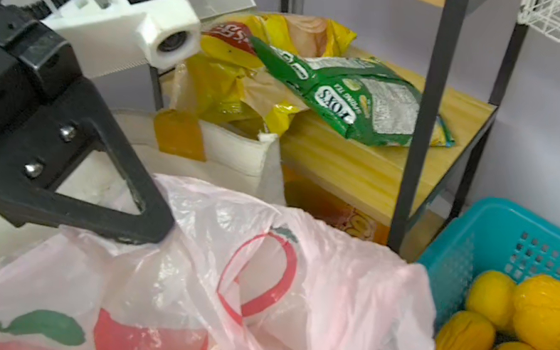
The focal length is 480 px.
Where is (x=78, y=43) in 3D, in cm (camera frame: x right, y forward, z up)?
(-9.9, 24.9, 6.2)

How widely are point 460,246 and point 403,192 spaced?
0.506ft

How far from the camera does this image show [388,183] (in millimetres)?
389

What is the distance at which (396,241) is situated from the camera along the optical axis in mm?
366

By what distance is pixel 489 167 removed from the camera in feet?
1.93

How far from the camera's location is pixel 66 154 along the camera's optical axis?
234 millimetres

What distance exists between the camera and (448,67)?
0.869 feet

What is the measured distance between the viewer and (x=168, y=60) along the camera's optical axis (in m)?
0.28

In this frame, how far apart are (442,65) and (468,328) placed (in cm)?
27.3

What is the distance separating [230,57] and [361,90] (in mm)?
109

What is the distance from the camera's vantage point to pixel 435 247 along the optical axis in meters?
0.43

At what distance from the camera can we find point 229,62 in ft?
1.28

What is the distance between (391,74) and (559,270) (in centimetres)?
24.8

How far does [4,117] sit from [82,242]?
6.0cm

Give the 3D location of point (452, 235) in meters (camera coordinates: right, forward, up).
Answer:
(0.166, 0.445, -0.054)

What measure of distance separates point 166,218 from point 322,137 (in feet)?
0.74

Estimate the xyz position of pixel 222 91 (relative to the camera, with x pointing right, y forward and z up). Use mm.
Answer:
(-45, 399, 65)

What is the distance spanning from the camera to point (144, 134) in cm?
37.2

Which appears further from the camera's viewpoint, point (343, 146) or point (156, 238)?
point (343, 146)
